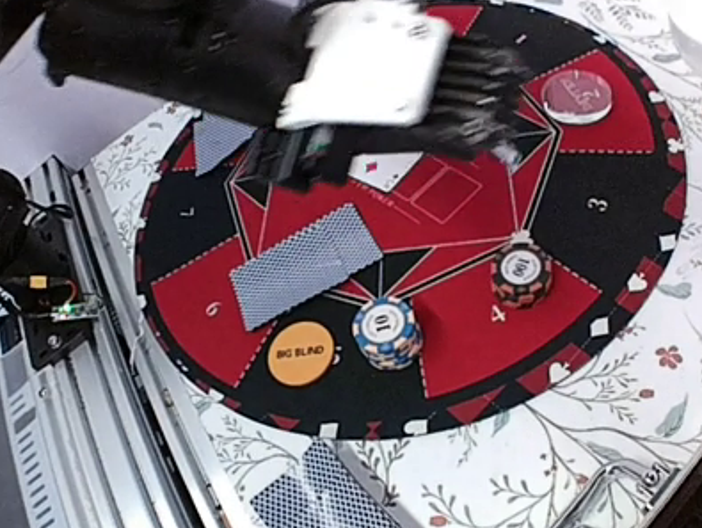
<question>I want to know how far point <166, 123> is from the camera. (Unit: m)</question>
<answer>Depth: 0.645 m.</answer>
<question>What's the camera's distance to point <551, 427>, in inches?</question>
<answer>Point <551, 427> sits about 13.3 in away.</answer>
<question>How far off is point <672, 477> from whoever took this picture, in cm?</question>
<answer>It's roughly 29.0 cm from the lens.</answer>
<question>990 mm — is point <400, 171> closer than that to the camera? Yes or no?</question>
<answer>Yes</answer>
